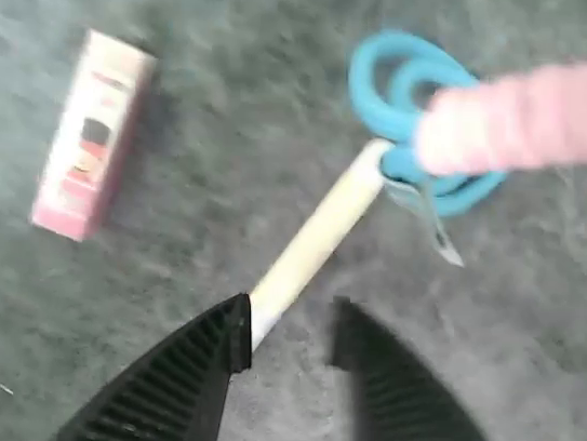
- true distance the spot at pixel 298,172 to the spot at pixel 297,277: 0.033 m
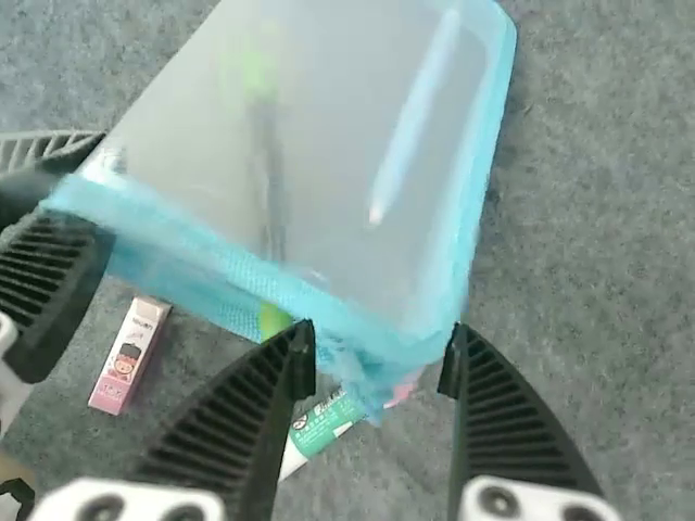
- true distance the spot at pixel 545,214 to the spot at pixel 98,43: 0.239 m
